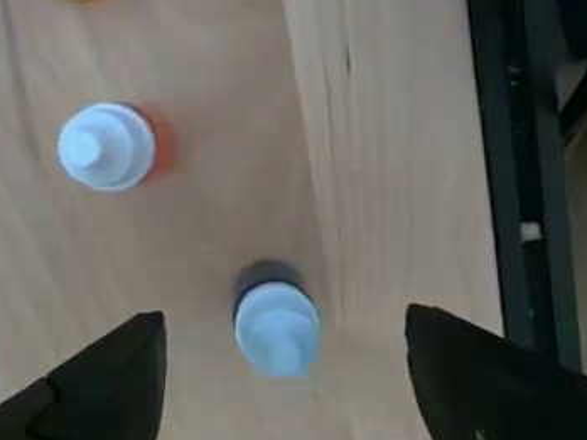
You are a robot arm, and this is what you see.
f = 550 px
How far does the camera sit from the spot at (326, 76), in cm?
About 13.2 centimetres
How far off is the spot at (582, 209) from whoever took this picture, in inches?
About 5.9 inches
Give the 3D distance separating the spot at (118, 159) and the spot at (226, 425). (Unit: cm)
About 8.4 centimetres
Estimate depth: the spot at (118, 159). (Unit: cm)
About 9.3 centimetres
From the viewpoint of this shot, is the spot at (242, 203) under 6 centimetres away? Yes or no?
No
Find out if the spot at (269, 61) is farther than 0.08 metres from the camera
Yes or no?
Yes
